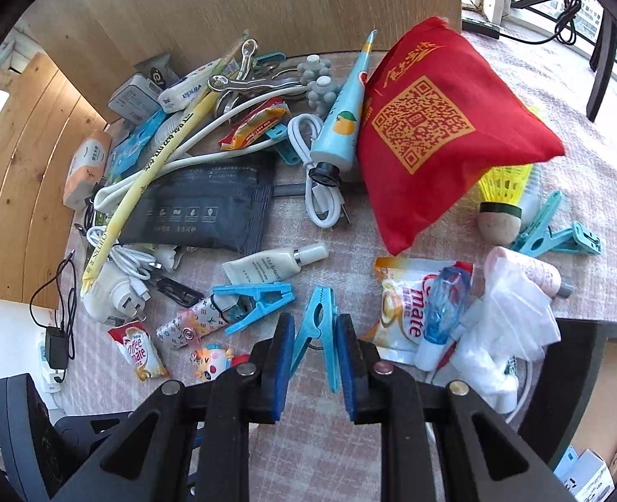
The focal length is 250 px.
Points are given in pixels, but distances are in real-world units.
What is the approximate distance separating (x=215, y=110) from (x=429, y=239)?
195mm

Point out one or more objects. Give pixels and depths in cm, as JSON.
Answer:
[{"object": "blue clothes peg", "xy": [317, 310], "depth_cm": 12.0}, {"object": "red bag", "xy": [437, 137], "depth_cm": 8.2}, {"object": "dark pouch", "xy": [199, 203], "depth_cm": 16.6}]

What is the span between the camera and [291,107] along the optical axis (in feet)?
0.611

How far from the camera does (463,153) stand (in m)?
0.077

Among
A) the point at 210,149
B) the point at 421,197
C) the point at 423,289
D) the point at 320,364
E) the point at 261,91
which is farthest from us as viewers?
the point at 210,149

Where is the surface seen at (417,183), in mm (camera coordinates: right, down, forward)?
(46, -28, 96)

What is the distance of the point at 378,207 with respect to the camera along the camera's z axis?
118mm

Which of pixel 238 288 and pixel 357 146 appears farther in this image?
pixel 238 288

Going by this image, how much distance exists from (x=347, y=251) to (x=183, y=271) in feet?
0.434

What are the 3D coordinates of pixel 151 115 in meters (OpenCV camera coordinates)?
(-0.208, -0.179, 0.252)

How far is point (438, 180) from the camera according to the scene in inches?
3.58

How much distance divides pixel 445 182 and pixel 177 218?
17.0cm

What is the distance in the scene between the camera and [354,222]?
0.152 metres

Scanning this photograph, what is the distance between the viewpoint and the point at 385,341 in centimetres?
12.6

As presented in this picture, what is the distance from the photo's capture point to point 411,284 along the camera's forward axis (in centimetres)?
12.2

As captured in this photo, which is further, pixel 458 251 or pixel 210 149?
pixel 210 149

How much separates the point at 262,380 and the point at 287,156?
0.147 metres

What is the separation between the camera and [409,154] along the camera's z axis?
93 mm
